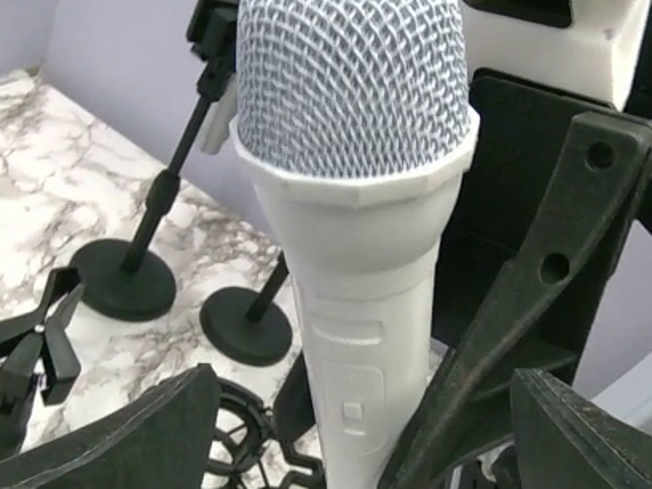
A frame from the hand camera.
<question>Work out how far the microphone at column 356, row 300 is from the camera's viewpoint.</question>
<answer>approx. 14 cm</answer>
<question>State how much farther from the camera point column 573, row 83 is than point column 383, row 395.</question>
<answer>approx. 3 cm</answer>
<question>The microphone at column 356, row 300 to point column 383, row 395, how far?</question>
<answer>approx. 3 cm</answer>
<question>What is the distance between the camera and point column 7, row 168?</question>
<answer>approx. 74 cm</answer>
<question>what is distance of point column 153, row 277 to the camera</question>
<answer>approx. 70 cm</answer>
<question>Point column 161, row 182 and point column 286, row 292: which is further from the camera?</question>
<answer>point column 286, row 292</answer>
